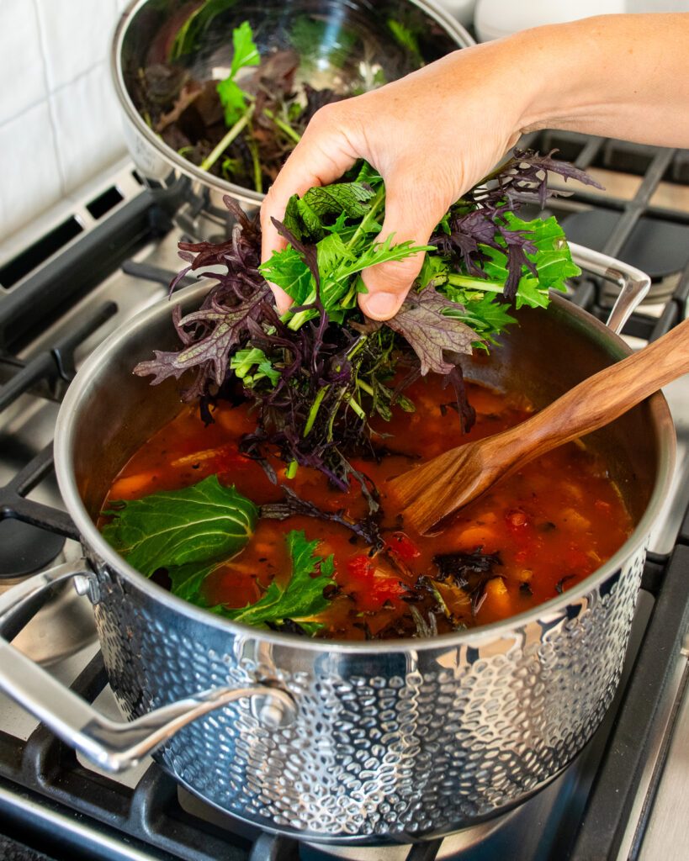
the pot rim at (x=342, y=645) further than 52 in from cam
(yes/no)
no
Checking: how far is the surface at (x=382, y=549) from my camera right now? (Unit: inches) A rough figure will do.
~28 in
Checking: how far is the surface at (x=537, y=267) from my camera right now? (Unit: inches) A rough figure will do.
~28 in
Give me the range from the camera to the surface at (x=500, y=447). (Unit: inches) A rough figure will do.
~28 in
